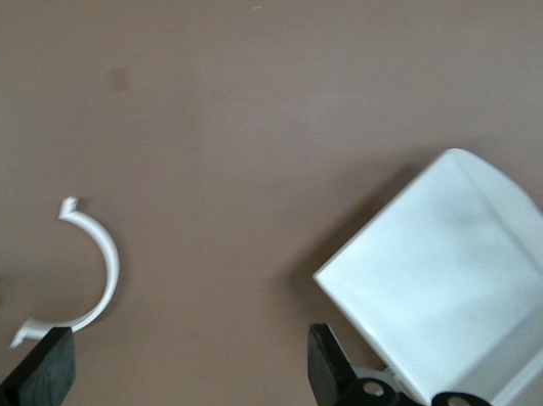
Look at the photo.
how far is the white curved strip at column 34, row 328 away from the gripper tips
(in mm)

429 mm

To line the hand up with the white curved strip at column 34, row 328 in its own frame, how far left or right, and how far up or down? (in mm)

227 mm to the left / 153 mm down

